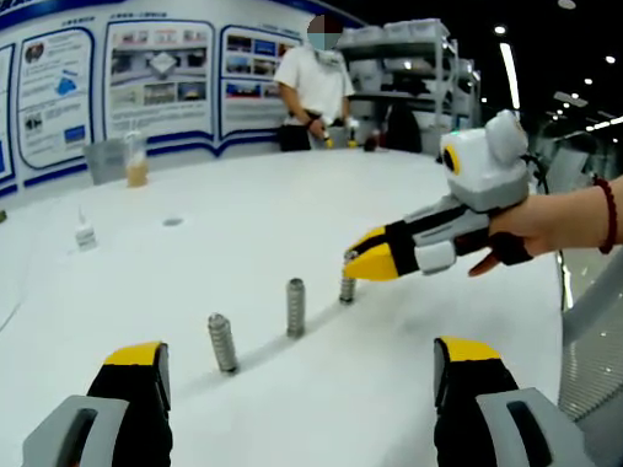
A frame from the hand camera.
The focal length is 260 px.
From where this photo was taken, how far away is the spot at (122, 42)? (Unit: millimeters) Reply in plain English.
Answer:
The spot at (122, 42) sits about 1161 mm away.
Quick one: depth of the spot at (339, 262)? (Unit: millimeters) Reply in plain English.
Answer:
It's roughly 345 mm from the lens.
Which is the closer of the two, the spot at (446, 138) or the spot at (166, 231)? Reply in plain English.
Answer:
The nearer one is the spot at (446, 138).
